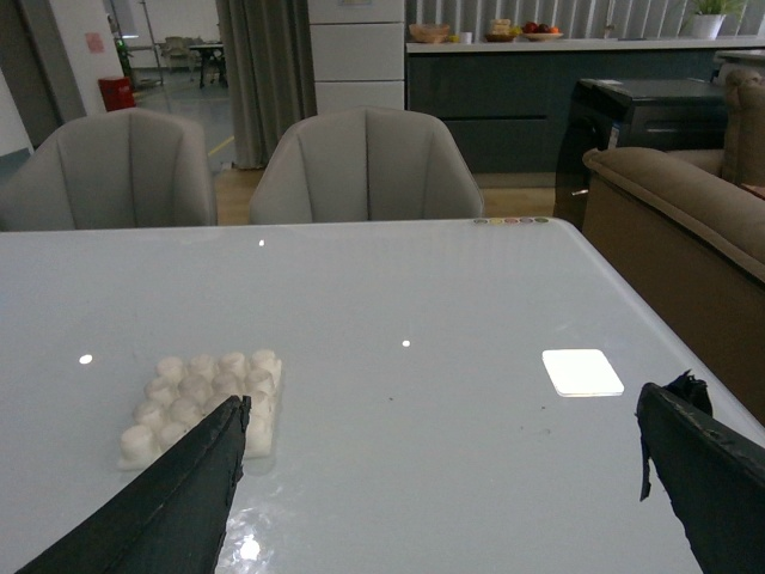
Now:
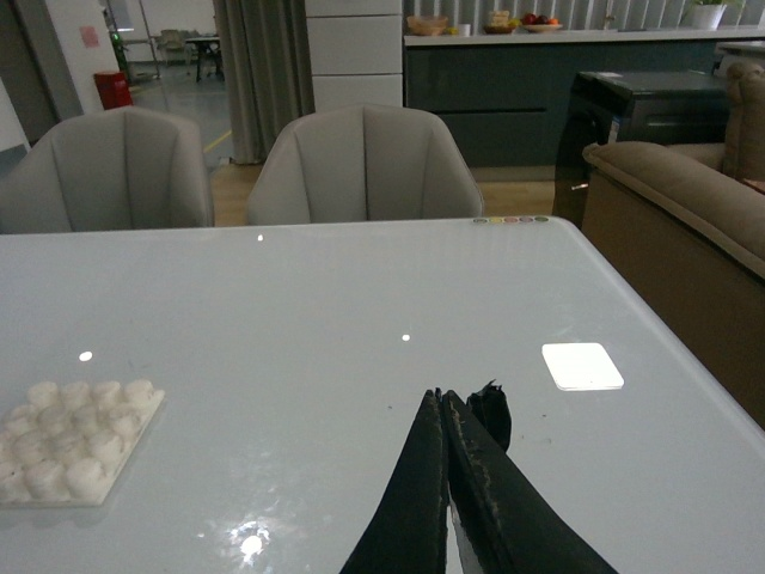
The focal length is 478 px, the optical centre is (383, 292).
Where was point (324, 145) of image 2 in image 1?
[327, 146]
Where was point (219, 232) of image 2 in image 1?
[222, 231]
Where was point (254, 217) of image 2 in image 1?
[256, 216]
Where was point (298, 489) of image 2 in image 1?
[299, 477]
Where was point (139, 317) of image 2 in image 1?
[142, 312]
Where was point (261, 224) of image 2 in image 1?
[264, 223]
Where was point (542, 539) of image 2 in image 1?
on the gripper
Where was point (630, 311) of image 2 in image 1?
[629, 309]
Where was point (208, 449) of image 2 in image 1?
hidden
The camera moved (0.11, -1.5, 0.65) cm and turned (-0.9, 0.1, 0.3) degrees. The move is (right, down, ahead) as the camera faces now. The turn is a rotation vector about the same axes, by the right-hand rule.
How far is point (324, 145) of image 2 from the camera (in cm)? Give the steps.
Same point in image 1: (327, 146)
Lens distortion: small
With the camera's turn undone = (327, 146) rotated by (0.9, -0.1, -0.3) degrees = (325, 138)
Disparity in y = 138 − 145 = -7 px, too small to triangulate
Depth by eye ≈ 96.8 cm
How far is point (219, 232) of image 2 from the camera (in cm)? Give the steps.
Same point in image 1: (222, 231)
Lens distortion: small
With the camera's turn undone = (222, 231) rotated by (0.9, -0.1, -0.3) degrees = (220, 224)
Disparity in y = 224 − 232 = -8 px, too small to triangulate
Depth by eye ≈ 87.6 cm
